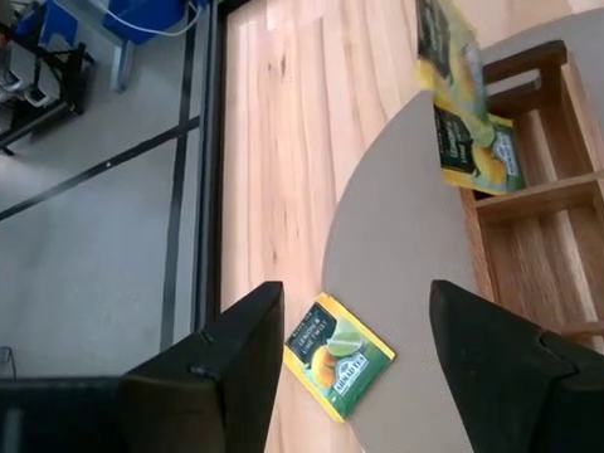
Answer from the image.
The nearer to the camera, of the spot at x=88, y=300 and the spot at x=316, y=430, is the spot at x=316, y=430.
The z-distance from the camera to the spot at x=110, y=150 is 229cm.
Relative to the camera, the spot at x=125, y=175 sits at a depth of 213cm.
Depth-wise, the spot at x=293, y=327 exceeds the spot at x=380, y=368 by 5cm.
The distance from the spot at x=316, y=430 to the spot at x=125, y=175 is 208cm.
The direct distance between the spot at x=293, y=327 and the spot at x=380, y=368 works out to 8cm.
